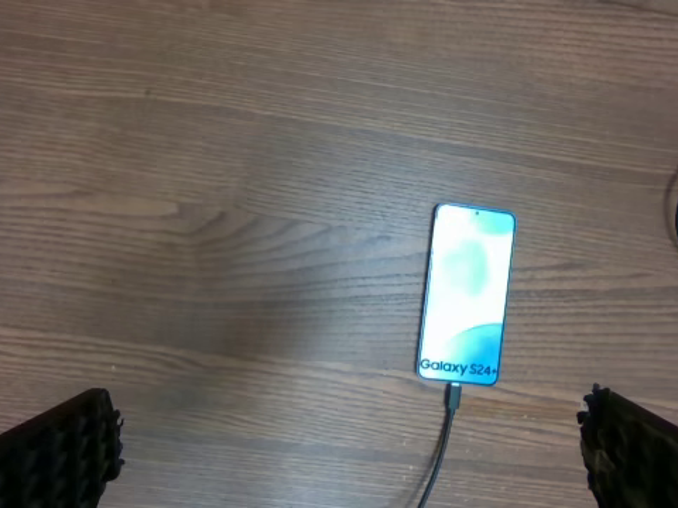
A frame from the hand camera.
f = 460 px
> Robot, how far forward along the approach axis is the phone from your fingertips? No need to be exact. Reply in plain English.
The phone is 11in ahead.
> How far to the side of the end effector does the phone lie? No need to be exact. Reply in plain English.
Roughly 4in to the right.
